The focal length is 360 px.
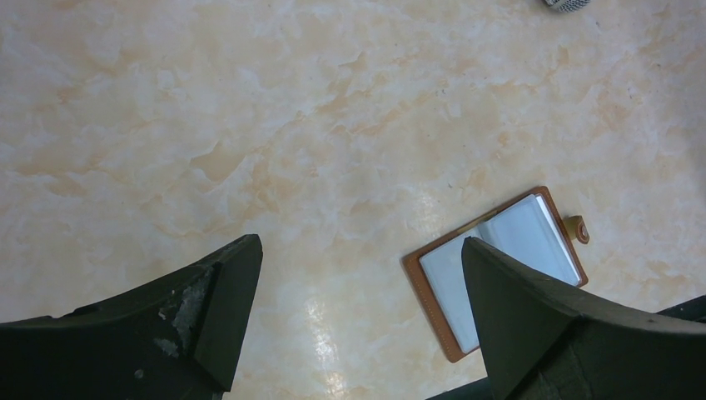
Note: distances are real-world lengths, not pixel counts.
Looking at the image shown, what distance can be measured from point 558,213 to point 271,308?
0.911 ft

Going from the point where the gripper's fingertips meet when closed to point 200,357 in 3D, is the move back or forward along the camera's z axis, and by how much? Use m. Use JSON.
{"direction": "back", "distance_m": 0.055}

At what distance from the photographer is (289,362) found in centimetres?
29.6

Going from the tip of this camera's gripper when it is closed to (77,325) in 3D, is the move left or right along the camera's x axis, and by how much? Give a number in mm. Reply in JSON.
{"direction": "left", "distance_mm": 45}

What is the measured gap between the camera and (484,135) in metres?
0.341

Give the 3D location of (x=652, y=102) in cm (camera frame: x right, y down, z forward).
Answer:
(31.3, -10.4, 37.9)

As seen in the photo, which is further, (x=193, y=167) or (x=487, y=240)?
(x=487, y=240)

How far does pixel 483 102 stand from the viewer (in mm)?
343

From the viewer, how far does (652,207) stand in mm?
370

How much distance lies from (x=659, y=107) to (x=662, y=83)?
27 millimetres

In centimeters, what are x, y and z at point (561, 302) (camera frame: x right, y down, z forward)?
(4.6, 2.3, 8.0)

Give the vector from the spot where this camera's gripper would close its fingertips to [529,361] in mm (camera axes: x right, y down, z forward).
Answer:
(43, 21, -60)

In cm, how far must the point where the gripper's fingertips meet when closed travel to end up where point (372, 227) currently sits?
16.7

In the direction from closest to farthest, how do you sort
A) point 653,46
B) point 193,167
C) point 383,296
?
point 193,167 → point 383,296 → point 653,46

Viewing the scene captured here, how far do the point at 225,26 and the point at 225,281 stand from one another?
269 millimetres

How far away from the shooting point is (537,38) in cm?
35.8

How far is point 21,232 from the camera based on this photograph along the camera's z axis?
26.7cm

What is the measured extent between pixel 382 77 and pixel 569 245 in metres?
0.238

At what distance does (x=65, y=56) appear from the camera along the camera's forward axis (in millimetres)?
280

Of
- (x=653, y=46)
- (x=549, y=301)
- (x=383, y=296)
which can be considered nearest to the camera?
(x=549, y=301)

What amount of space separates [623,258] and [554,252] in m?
0.091

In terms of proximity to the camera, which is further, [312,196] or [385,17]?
[385,17]

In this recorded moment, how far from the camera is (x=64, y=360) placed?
52mm

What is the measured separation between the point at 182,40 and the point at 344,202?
19.0 cm

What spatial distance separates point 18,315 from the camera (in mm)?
263

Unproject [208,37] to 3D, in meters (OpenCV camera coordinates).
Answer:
(-0.127, -0.137, 0.301)

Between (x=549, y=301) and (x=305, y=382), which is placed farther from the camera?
(x=305, y=382)
